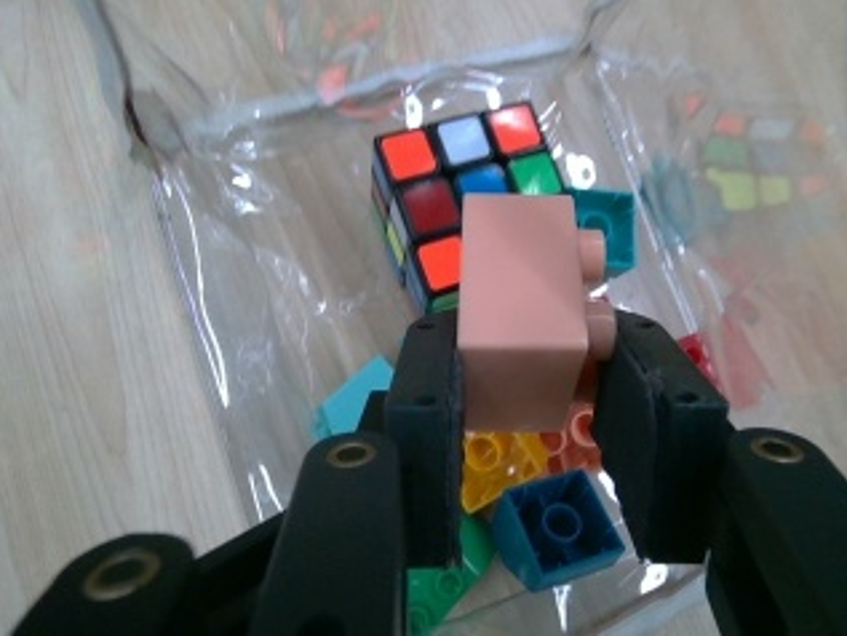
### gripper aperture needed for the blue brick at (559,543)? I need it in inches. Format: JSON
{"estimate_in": 1.5}

